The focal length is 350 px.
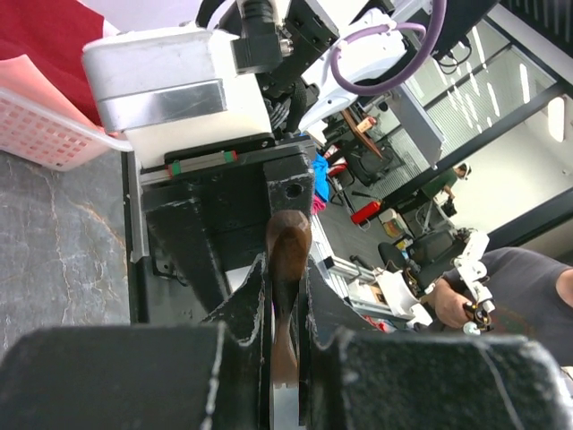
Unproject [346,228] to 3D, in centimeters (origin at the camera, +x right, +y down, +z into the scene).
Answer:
(53.8, 12.0, 342.7)

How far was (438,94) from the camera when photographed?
4.134 meters

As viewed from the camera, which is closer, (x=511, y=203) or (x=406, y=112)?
(x=406, y=112)

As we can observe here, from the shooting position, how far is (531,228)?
3.273 m

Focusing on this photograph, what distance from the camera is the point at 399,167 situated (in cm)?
376.7

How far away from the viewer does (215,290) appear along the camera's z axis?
0.562 ft

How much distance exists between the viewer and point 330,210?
339.5 centimetres

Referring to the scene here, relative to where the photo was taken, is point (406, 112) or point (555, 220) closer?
point (406, 112)

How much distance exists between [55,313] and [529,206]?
4.091m

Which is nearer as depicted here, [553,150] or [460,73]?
[553,150]

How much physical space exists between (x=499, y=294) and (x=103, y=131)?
1052 mm

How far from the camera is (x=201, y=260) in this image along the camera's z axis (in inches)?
6.38

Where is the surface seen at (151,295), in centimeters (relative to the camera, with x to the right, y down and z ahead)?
(-17.2, 9.7, 43.0)

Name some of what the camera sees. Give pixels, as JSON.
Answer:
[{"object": "thin dark brown wooden utensil", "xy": [288, 237]}]

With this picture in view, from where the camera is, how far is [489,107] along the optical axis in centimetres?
376.8

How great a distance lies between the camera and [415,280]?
3.338 ft

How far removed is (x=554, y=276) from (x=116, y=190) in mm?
1051

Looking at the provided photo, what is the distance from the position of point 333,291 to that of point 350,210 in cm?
382.5
